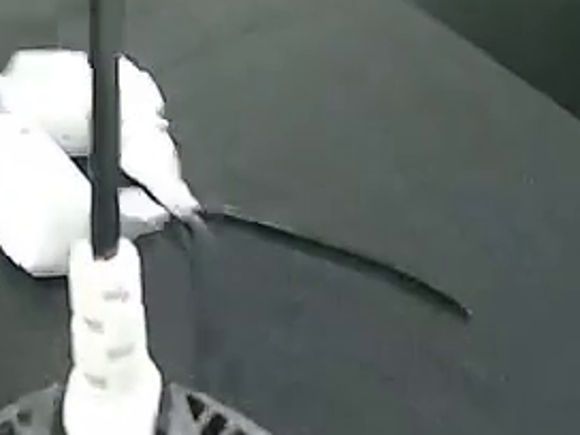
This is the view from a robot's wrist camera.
nearer of the spot at (x=120, y=320) and the spot at (x=423, y=278): spot at (x=120, y=320)
nearer of the spot at (x=472, y=60) and the spot at (x=184, y=427): spot at (x=184, y=427)
the spot at (x=470, y=372) depth value (centimetres): 35.1
